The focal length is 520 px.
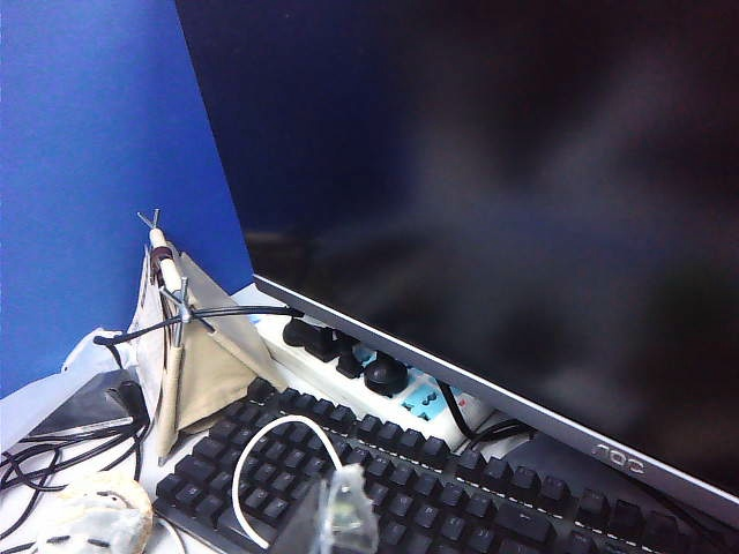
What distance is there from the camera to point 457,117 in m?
0.22

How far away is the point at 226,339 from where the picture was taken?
450 millimetres

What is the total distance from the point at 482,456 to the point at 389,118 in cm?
24.2

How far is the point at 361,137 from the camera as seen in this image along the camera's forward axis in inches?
10.69

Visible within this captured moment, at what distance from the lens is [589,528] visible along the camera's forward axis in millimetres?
314

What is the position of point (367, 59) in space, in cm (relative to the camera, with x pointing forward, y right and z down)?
(24.4, -0.4, -10.0)

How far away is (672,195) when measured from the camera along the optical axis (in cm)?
17.5

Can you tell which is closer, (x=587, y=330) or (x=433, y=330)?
(x=587, y=330)

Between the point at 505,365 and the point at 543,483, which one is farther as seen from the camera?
the point at 543,483

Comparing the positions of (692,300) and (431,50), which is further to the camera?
(431,50)

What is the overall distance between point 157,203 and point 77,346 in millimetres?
178

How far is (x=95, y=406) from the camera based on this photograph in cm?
49.9

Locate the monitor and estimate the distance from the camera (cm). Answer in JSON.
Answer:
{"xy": [520, 208], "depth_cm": 22.1}

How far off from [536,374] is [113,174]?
49.7cm

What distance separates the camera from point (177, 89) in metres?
0.59

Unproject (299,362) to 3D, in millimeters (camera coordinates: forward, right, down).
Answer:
(524, -76, 88)

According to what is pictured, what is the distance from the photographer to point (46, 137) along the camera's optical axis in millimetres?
512

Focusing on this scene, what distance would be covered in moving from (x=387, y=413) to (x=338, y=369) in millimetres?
73
